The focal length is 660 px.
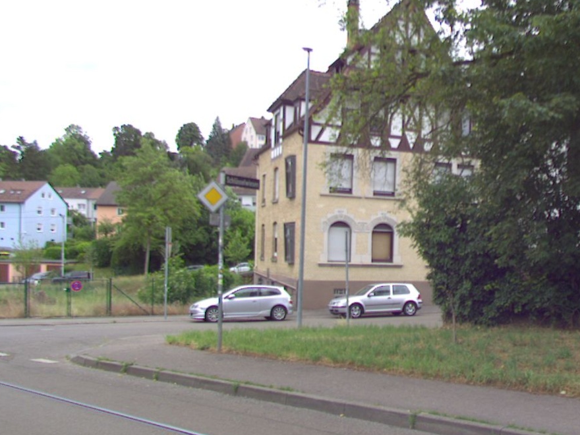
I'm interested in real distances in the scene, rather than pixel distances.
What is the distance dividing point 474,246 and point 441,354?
3.89 meters

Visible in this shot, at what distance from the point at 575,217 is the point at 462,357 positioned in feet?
13.2

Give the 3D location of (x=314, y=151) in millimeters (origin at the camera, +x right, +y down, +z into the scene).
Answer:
(1203, -2949, 31067)

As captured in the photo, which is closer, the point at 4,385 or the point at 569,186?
the point at 569,186

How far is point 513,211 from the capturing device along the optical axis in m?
12.1

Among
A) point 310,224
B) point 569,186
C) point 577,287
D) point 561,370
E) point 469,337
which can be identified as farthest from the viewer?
point 310,224

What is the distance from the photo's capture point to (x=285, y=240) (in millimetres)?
33440

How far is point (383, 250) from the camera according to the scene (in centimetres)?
3213

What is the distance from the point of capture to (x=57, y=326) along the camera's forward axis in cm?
2659

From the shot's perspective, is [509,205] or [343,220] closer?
[509,205]

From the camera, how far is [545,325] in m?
12.1

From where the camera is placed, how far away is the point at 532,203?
10.9m

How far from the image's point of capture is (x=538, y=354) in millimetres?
8362

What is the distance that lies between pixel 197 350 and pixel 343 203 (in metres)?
19.4

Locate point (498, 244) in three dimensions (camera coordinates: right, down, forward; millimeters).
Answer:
(4053, 490, 12356)

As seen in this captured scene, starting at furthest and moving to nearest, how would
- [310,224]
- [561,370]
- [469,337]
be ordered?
1. [310,224]
2. [469,337]
3. [561,370]

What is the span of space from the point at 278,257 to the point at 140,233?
130ft

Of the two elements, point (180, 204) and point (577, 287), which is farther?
point (180, 204)

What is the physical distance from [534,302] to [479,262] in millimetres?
1359

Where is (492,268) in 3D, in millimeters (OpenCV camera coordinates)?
(4080, 988, 12764)

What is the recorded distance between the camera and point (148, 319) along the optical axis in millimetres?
28887

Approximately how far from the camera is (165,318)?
28.2m

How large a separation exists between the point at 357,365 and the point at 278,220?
1036 inches
